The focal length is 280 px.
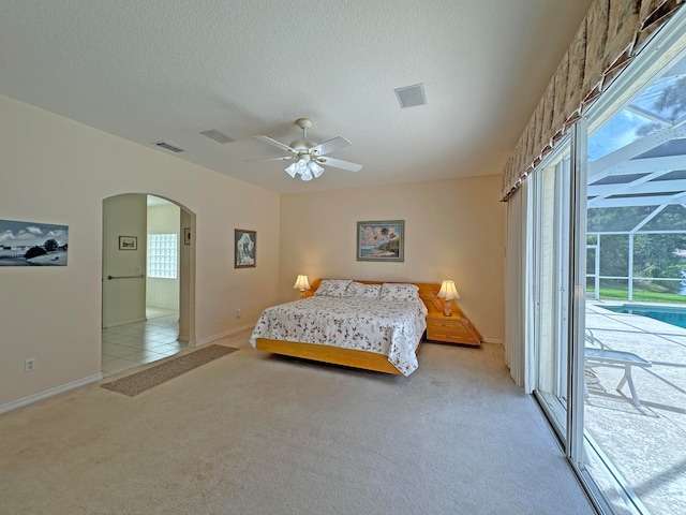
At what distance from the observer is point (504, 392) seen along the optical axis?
115 inches

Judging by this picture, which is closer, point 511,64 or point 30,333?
point 511,64

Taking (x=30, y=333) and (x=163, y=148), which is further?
(x=163, y=148)

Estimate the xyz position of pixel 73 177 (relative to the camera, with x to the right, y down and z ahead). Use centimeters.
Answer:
(-282, -84, 298)

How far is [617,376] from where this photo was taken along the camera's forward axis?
2439 mm

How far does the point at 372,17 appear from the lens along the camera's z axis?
1.65 m

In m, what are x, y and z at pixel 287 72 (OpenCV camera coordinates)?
(-0.41, -1.39, 2.13)

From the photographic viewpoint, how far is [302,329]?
366 cm

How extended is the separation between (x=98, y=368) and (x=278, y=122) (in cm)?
336

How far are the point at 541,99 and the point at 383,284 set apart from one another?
345 centimetres

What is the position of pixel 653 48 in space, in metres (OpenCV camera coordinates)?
(1.40, -0.94, 1.28)

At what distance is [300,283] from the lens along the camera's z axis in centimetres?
557

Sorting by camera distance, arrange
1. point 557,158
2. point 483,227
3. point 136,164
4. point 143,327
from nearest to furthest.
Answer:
point 557,158
point 136,164
point 483,227
point 143,327

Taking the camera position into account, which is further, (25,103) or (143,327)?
(143,327)

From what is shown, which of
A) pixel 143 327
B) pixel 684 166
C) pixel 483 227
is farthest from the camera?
pixel 143 327

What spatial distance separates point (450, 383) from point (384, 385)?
0.73 m

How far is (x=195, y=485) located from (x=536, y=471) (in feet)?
7.03

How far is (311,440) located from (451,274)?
3.70 m

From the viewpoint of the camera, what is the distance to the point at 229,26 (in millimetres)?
1725

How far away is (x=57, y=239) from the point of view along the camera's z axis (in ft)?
9.41

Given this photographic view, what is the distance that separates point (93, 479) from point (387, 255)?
4569mm

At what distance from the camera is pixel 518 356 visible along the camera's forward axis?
303 centimetres

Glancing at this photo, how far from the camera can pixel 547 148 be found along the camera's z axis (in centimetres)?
212
